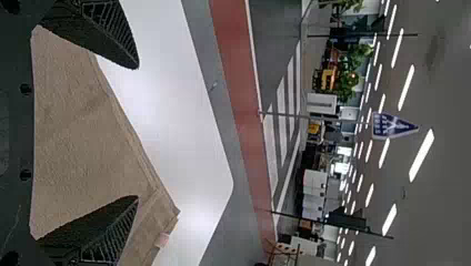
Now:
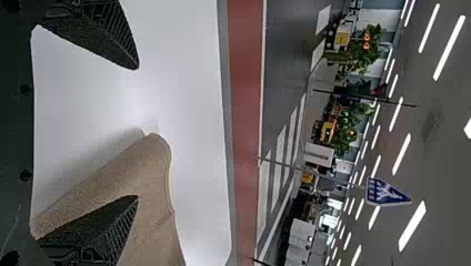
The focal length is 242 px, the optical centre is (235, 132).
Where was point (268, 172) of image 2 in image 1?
[272, 128]
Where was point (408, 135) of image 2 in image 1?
[411, 68]
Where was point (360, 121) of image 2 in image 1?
[361, 63]
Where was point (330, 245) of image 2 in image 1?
[344, 190]
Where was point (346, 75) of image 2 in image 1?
[340, 17]
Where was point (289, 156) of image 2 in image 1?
[292, 110]
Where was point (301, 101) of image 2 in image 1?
[296, 50]
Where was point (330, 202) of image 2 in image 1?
[339, 149]
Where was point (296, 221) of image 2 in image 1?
[307, 171]
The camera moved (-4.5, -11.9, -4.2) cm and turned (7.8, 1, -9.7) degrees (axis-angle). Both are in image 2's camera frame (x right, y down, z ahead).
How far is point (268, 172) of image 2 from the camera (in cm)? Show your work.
Same point in image 1: (272, 128)
Lens distortion: small
Without the rotation = (272, 128) rotated by (-7.8, -1, 9.7) degrees = (265, 167)
Parallax in y = 167 - 172 = -5 px, too small to triangulate
Depth ~ 446.9 cm
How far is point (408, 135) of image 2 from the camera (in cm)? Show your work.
Same point in image 1: (411, 68)
Lens distortion: small
Without the rotation = (411, 68) rotated by (-7.8, -1, 9.7) degrees = (407, 132)
Parallax in y = 132 - 135 = -3 px, too small to triangulate
Depth ~ 587.7 cm
